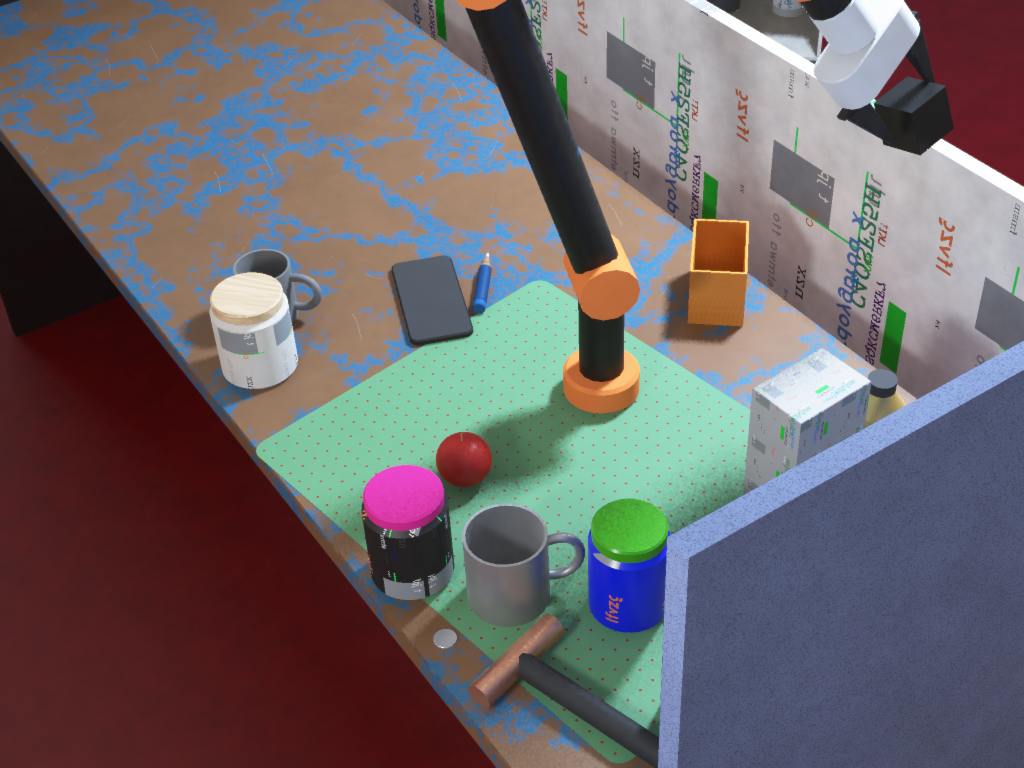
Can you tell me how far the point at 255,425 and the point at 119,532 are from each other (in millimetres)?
868

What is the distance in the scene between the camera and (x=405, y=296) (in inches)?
73.78

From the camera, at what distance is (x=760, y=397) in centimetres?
150.0

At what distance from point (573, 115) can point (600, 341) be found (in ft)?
2.432

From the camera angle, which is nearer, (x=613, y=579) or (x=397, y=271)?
(x=613, y=579)

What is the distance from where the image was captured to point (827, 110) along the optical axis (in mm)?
1801

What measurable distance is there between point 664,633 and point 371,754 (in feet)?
4.236

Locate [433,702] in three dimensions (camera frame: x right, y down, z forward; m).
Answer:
(-0.114, 0.464, 2.210)

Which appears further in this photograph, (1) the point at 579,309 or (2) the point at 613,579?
(1) the point at 579,309

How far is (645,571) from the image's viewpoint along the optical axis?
4.637ft

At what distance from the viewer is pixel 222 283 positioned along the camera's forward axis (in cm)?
174.0

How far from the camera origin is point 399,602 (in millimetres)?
1518

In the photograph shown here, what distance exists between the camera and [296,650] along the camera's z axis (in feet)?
7.520

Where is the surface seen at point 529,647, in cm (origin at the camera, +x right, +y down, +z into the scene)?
(1.7, 25.0, 143.7)

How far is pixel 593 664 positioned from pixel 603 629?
0.044 m

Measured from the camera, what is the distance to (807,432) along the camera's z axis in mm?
1480

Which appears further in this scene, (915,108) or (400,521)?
(915,108)

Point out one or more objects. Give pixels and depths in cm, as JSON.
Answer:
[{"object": "jar", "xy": [408, 532], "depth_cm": 145.2}, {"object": "coin", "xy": [445, 638], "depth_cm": 147.9}]
